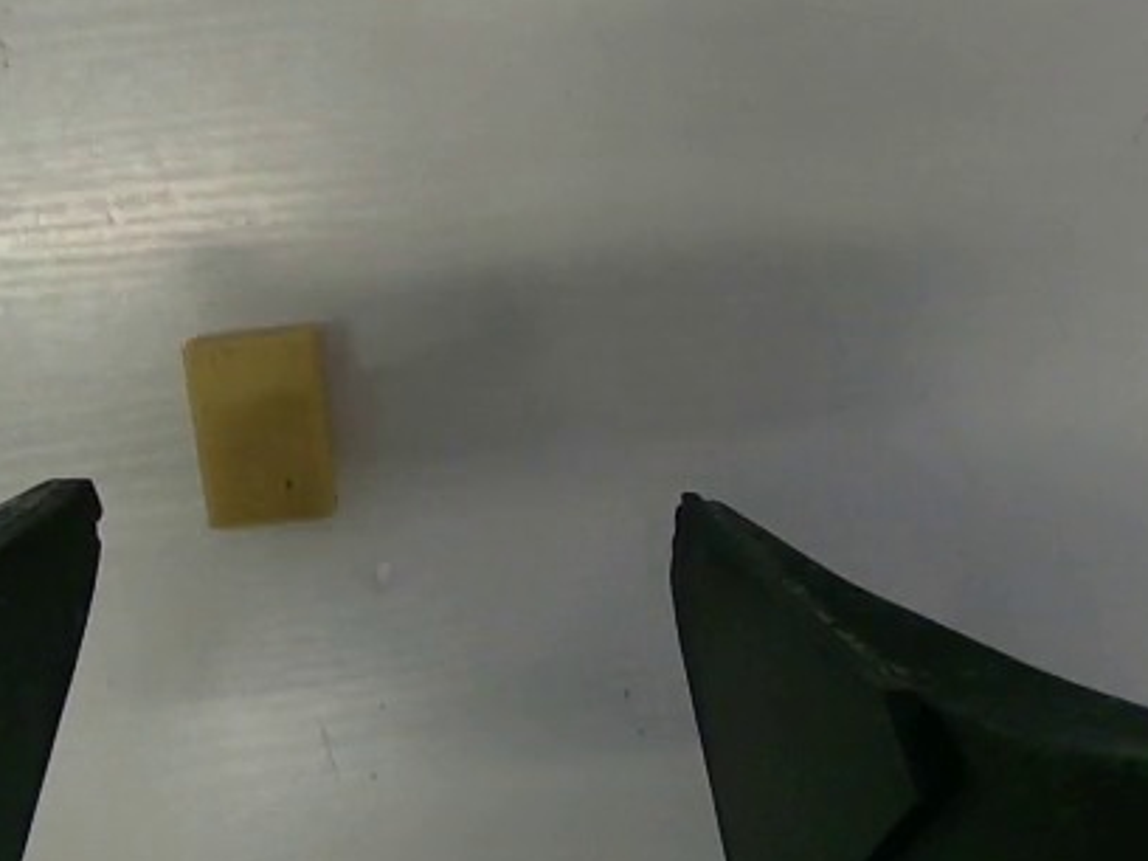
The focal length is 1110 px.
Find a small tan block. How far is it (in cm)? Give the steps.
Pixel: (257, 384)
Opposite edges: (251, 334), (272, 521)
Span in the image = √((272 − 251)² + (521 − 334)²) = 188 px
Actual span ≈ 3.2 cm
Depth = focal length × actual span / span in the image = 1110 × 3.2 / 188 = 18.9 cm
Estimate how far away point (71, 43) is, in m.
0.18
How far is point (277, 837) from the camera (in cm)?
21.2
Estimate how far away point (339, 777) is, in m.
0.21
